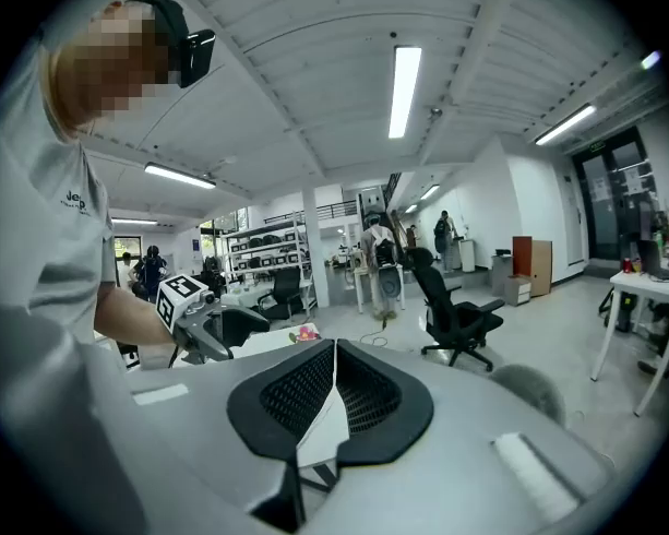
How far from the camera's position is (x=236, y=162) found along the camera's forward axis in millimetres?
2294

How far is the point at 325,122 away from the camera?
5.762ft

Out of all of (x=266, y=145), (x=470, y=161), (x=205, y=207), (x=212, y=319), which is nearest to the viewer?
(x=212, y=319)

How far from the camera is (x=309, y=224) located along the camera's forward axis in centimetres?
347.2

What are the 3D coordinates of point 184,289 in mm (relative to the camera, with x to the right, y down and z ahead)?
(-257, 41, 229)

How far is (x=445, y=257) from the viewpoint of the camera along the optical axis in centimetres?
352.3

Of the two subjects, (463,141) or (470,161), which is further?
(470,161)

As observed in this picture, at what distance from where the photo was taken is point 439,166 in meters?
2.846

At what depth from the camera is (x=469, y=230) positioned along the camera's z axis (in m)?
3.241

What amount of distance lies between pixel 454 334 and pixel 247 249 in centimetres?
381.4

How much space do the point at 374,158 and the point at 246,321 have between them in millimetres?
3654

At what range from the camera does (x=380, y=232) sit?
2328 millimetres

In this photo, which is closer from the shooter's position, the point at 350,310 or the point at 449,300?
the point at 449,300

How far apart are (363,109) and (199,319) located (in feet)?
8.447

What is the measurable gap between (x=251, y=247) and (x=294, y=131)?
2.536m

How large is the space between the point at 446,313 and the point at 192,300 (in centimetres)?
137.6

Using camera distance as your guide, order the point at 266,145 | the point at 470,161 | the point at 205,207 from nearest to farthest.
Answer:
1. the point at 266,145
2. the point at 470,161
3. the point at 205,207

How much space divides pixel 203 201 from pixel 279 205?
293.8 centimetres

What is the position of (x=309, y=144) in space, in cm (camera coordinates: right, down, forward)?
(-41.0, -196.4, 225.8)

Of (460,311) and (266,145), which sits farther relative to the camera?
(266,145)

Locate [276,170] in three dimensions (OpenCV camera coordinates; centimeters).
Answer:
(-116.3, -191.8, 291.0)

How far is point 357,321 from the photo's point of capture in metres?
2.584

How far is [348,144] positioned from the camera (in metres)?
2.396
